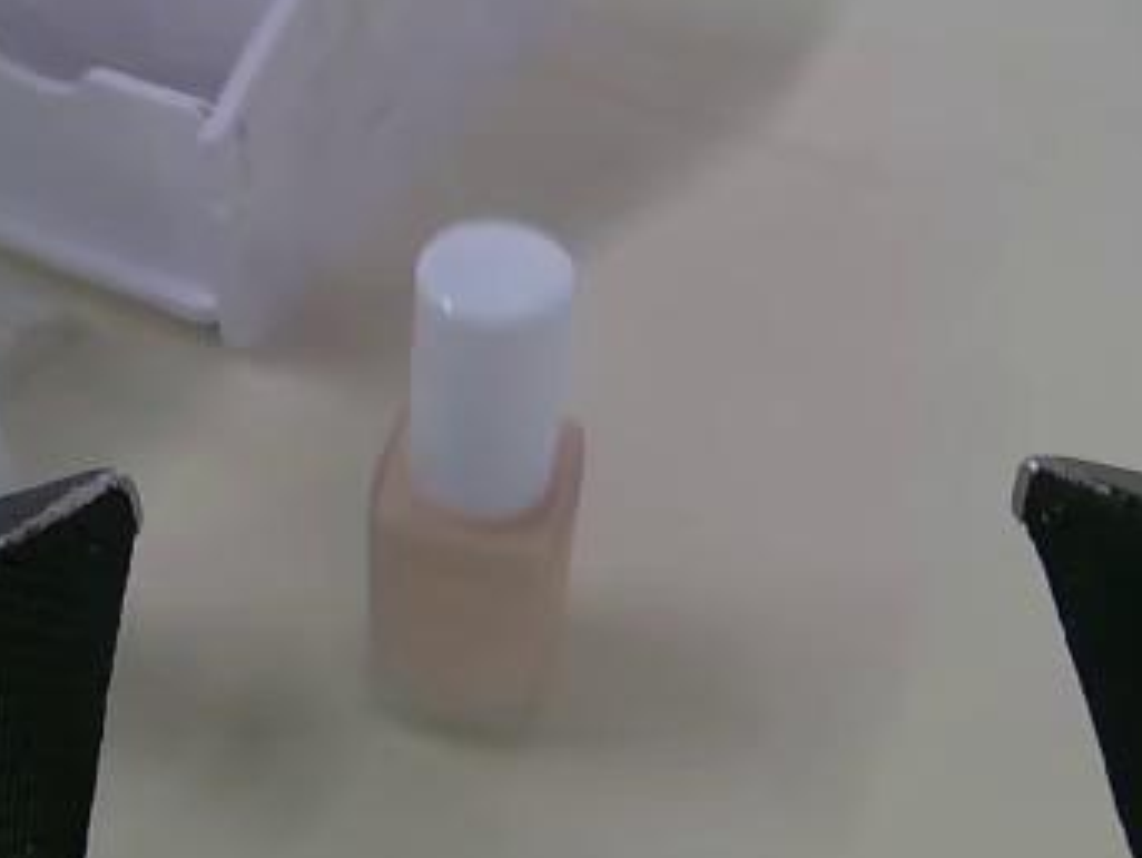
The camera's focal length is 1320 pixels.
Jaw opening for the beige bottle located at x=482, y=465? That'd be about 1.3 inches.
